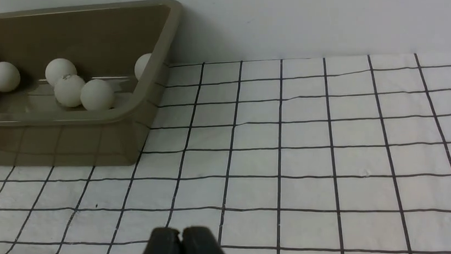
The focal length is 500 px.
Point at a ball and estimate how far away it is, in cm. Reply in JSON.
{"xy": [59, 67], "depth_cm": 62.5}
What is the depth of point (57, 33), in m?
0.631
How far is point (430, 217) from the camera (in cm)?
39.3
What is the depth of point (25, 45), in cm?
65.5
